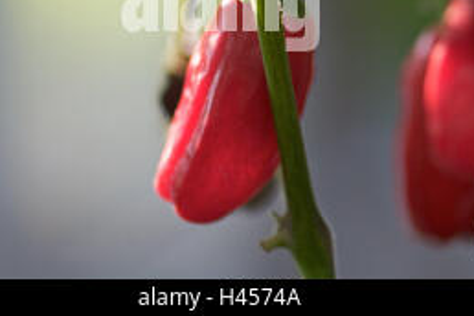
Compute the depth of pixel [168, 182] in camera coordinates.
64.5 centimetres.
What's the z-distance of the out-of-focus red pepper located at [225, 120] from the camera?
62.7 centimetres.
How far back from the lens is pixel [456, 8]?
67.2 centimetres.
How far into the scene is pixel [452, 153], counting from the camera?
65.3 centimetres.
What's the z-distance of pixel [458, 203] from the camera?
72.5 centimetres.
